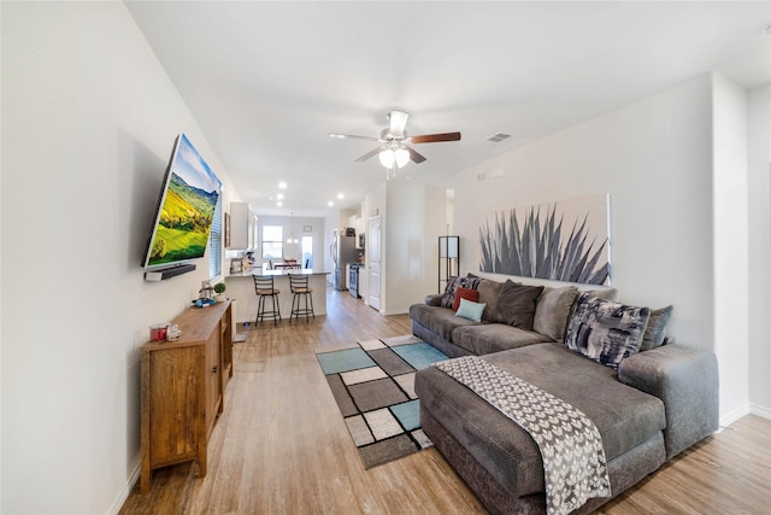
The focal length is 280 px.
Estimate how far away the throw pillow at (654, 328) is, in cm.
228.7
